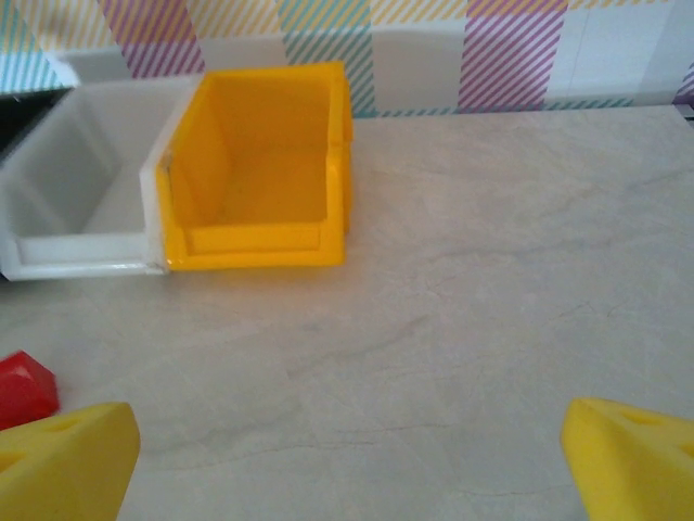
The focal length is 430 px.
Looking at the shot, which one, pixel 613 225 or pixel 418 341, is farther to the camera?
pixel 613 225

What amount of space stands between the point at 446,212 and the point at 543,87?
0.670ft

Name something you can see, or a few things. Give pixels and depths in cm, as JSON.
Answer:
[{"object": "red brick", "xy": [22, 388], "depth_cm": 24.2}, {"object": "yellow-orange bin", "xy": [248, 248], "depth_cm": 28.0}]

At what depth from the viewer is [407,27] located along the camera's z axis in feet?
1.30

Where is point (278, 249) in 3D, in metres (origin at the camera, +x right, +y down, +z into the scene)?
(-0.042, -0.008, 0.279)

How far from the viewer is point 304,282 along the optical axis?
302 millimetres

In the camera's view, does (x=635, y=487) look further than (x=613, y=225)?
No

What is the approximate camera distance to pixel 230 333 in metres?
0.28

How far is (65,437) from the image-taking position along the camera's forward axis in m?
0.07

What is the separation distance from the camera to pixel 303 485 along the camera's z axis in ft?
0.70

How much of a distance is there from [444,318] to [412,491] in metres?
0.10

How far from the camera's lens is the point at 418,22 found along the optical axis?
393 mm

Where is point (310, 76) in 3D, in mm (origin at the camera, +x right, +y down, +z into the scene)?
(-26, -155, 355)

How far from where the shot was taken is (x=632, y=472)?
0.237 feet

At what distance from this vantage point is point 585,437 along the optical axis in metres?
0.09

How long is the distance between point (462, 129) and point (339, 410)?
294 millimetres

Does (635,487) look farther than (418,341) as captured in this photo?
No

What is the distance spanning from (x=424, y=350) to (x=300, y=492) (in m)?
0.10
